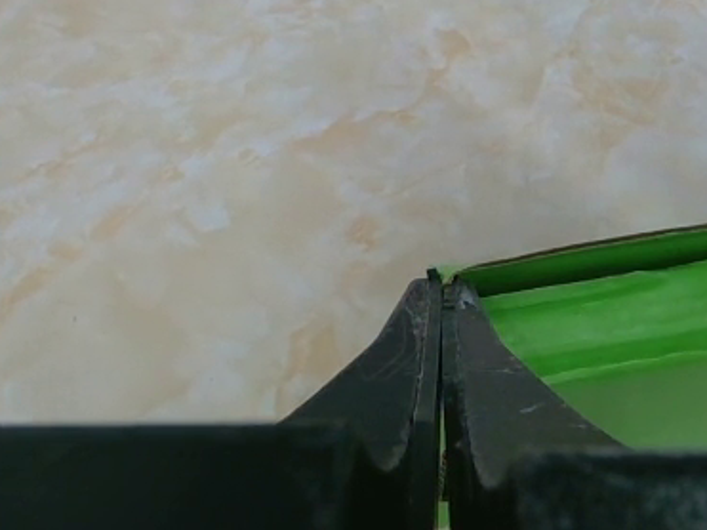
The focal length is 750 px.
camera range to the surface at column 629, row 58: 12 inches.
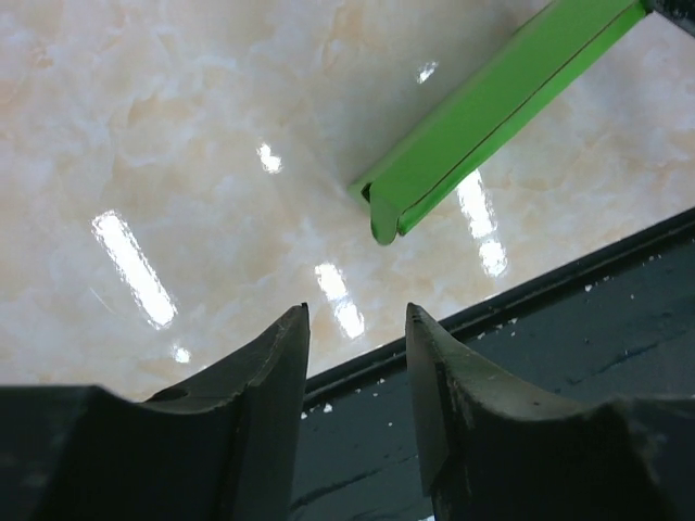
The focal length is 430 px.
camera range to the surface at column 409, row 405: 11 inches.
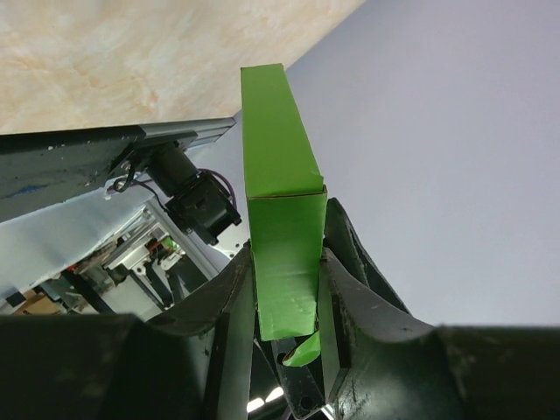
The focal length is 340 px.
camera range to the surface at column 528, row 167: 27 inches.
